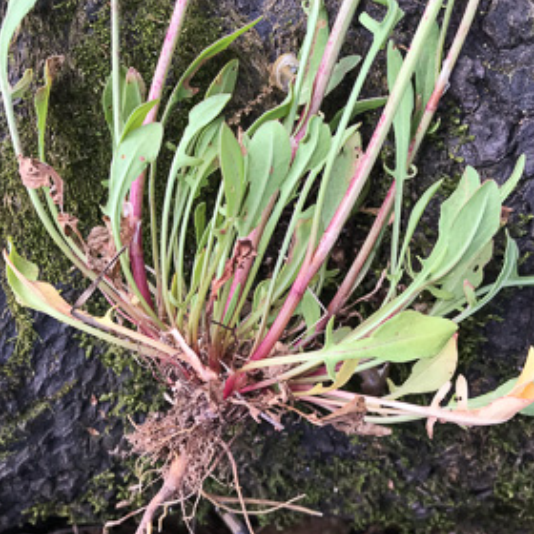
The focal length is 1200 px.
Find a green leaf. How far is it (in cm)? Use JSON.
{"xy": [399, 143], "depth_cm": 22.2}
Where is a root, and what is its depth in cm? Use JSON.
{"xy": [180, 485], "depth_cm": 23.0}
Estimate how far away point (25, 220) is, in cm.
23.9
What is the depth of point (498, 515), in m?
0.263
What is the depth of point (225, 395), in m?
0.227
